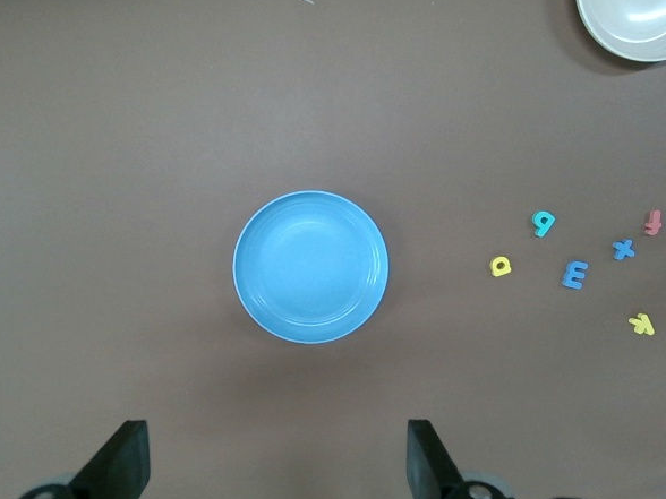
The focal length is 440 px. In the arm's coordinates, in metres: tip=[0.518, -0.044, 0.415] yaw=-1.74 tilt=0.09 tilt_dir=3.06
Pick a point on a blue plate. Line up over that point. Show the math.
Blue plate: pixel (309, 258)
Going straight down, the gripper lands at: (296, 255)
Error right in the image ≈ 0.017 m
Error up in the image ≈ -0.004 m
Image right, in the arm's axes = (cos(yaw), sin(yaw)) = (cos(-1.74), sin(-1.74)) = (-0.168, -0.986)
Image up, in the arm's axes = (-sin(yaw), cos(yaw)) = (0.986, -0.168)
Move = error right × image right + error up × image up = 0.017 × (-0.168, -0.986) + (-0.004) × (0.986, -0.168) = (-0.007, -0.016) m
Goal = tip + move = (0.518, -0.044) + (-0.007, -0.016) = (0.511, -0.060) m
Length of the move = √((-0.007)² + (-0.016)²) = 0.017 m
Already lined up (within 0.02 m)? 0.017 < 0.02, so yes
